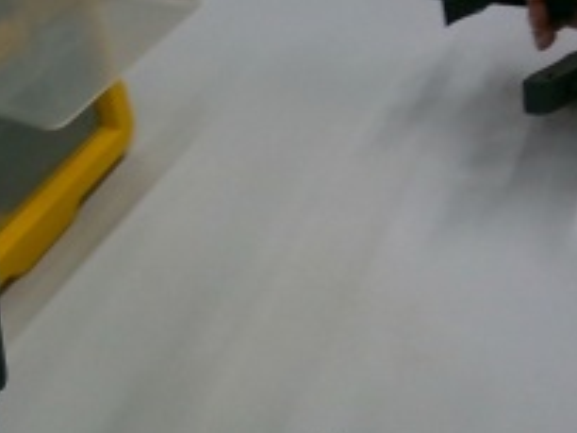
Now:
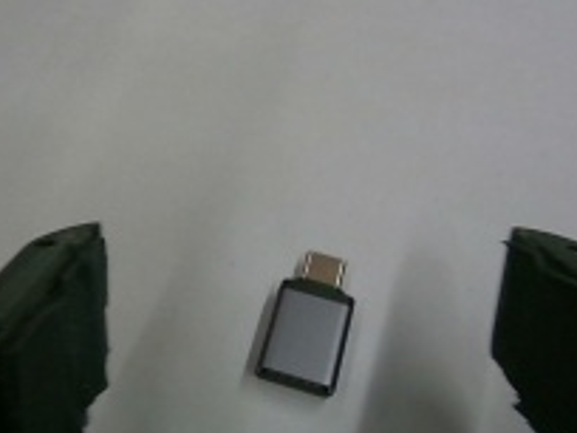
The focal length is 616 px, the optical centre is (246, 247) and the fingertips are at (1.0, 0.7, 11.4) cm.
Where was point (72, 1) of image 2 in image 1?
[224, 302]
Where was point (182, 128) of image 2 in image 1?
[272, 373]
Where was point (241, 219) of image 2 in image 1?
[296, 422]
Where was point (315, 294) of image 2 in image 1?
out of view
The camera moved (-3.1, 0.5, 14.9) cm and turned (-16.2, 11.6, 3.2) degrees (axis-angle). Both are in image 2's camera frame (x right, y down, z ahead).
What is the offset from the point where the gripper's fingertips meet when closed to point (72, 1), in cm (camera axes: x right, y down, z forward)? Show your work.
In image 1: (224, 302)
Lens distortion: small
Corrected for the turn = (224, 302) rotated by (16.2, -11.6, -3.2) degrees = (93, 130)
Disparity in y = 130 - 1 = 129 px
Pixels from centre = 130 - 247 = -117 px
Depth = (focal length * move down - pixels from centre * move ahead) / disparity = (616 * 0.5 - (-117) * 14.9) / 129 = (308 - (-1743.3)) / 129 = 2051.3 / 129 = 15.9 cm
Right of the camera = (x - centre x) * depth / focal length = (72 - 246) * 15.9 / 616 = -4.5 cm
Down from the camera = (y - centre y) * depth / focal length = (1 - 247) * 15.9 / 616 = -6.3 cm
Offset = (right, down, depth) - fingertips = (-4.5, -6.3, 15.9) - (1.0, 0.7, 11.4) = (-5.5, -7.0, 4.5) cm
Is that point where the fingertips would close? no
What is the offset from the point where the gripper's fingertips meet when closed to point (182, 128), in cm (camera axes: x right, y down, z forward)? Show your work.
In image 1: (272, 373)
Lens distortion: small
Corrected for the turn = (272, 373) rotated by (16.2, -11.6, -3.2) degrees = (148, 199)
Disparity in y = 199 - 128 = 71 px
Pixels from centre = 199 - 247 = -48 px
Depth = (focal length * move down - pixels from centre * move ahead) / disparity = (616 * 0.5 - (-48) * 14.9) / 71 = (308 - (-715.2)) / 71 = 1023.2 / 71 = 14.4 cm
Right of the camera = (x - centre x) * depth / focal length = (182 - 246) * 14.4 / 616 = -1.5 cm
Down from the camera = (y - centre y) * depth / focal length = (128 - 247) * 14.4 / 616 = -2.8 cm
Offset = (right, down, depth) - fingertips = (-1.5, -2.8, 14.4) - (1.0, 0.7, 11.4) = (-2.5, -3.5, 3.0) cm
Is that point where the fingertips would close? no
